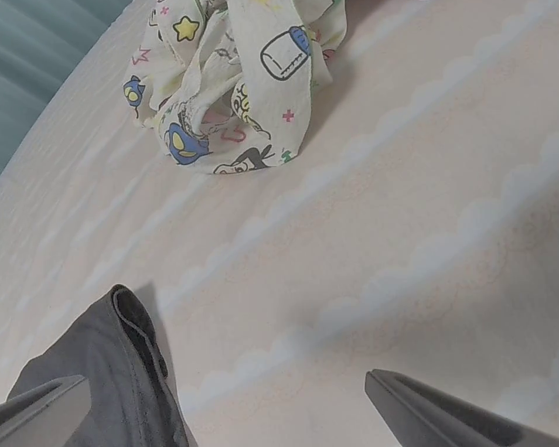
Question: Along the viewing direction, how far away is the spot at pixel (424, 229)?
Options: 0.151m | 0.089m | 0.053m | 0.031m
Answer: 0.151m

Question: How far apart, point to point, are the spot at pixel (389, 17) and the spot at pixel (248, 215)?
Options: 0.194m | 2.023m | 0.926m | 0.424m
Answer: 0.194m

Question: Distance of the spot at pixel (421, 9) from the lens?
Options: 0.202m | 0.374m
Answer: 0.202m

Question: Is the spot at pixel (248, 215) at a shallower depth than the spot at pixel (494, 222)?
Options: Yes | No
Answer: No

